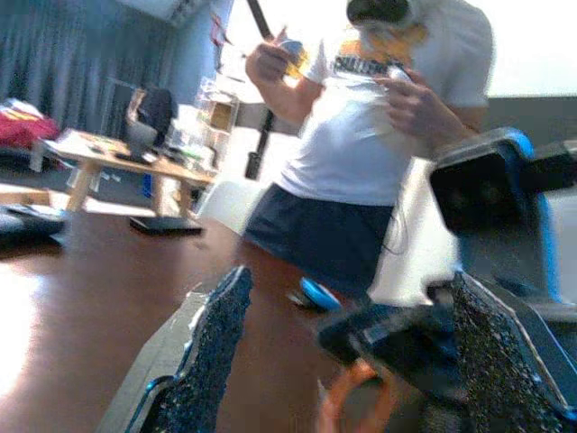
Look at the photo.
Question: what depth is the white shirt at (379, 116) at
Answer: about 813 millimetres

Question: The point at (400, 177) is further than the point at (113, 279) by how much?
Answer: about 399 millimetres

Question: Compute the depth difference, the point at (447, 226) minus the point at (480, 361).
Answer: about 128 millimetres

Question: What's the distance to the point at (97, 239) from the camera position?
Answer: about 564 millimetres

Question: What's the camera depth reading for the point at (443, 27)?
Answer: about 773 millimetres

